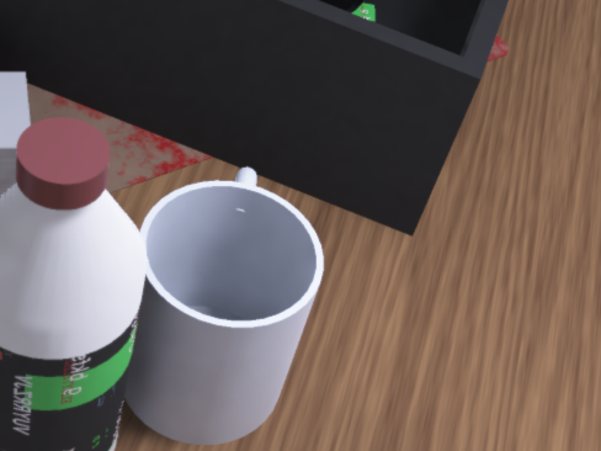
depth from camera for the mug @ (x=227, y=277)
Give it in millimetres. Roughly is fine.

551 millimetres

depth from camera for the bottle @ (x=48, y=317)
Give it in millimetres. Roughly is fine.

394 millimetres

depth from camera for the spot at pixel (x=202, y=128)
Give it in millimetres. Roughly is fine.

628 millimetres

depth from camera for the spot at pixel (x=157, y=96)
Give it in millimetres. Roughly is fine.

622 millimetres

